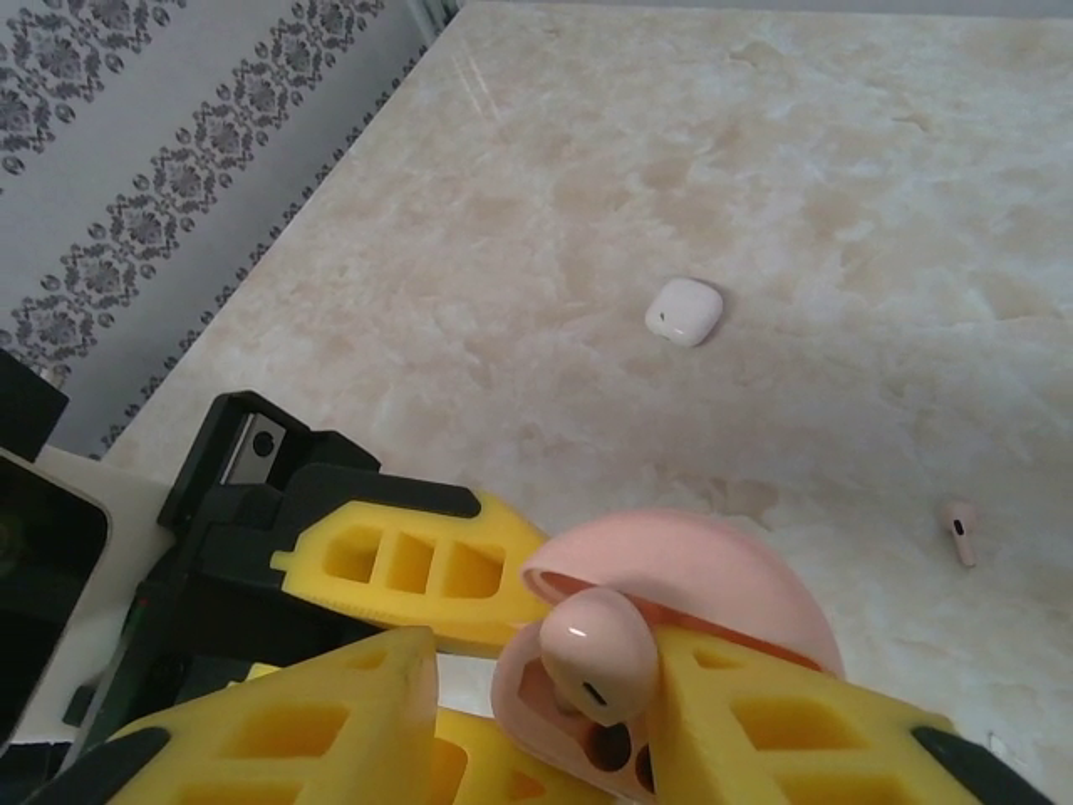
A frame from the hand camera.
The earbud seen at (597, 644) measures 1.4 cm across.
